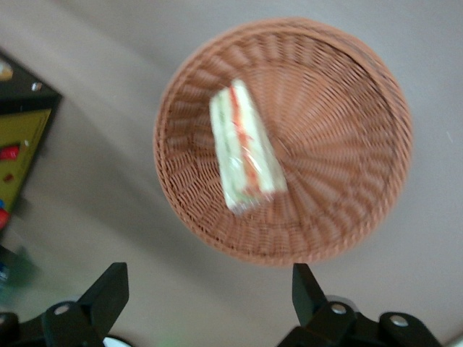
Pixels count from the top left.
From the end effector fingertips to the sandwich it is 15.0 cm.
